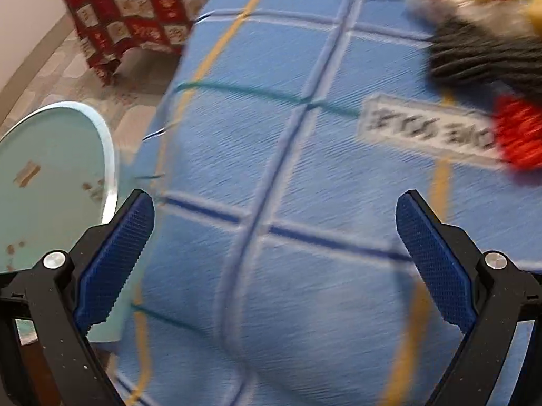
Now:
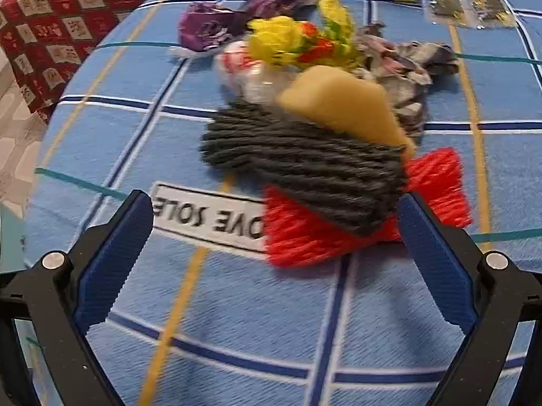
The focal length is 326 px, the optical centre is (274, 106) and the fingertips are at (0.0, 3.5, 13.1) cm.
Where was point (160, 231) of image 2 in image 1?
[393, 144]
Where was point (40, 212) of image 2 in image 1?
[210, 129]
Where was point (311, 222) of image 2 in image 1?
out of view
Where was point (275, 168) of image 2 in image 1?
[530, 70]
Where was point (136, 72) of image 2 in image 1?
out of view
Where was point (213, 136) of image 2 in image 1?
[440, 48]
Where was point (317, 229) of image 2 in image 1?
out of view
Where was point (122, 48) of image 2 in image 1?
out of view
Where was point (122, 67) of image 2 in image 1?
out of view
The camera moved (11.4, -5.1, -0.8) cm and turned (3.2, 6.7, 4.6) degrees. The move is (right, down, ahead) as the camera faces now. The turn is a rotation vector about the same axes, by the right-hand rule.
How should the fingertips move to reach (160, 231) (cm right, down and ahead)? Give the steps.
In image 1: (393, 144)
Lens distortion: too large to triangulate
Depth ≈ 17.7 cm
Right of the camera ≈ -6.8 cm
Down from the camera ≈ 7.5 cm
Offset = (right, down, depth) − fingertips = (-6.8, 7.5, 17.7) − (0.0, 3.5, 13.1) = (-6.8, 4.0, 4.6) cm
Is that point where the fingertips would close? no
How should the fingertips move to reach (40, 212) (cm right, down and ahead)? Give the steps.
In image 1: (210, 129)
Lens distortion: too large to triangulate
Depth ≈ 18.6 cm
Right of the camera ≈ -17.3 cm
Down from the camera ≈ 7.9 cm
Offset = (right, down, depth) − fingertips = (-17.3, 7.9, 18.6) − (0.0, 3.5, 13.1) = (-17.3, 4.4, 5.5) cm
Is that point where the fingertips would close? no
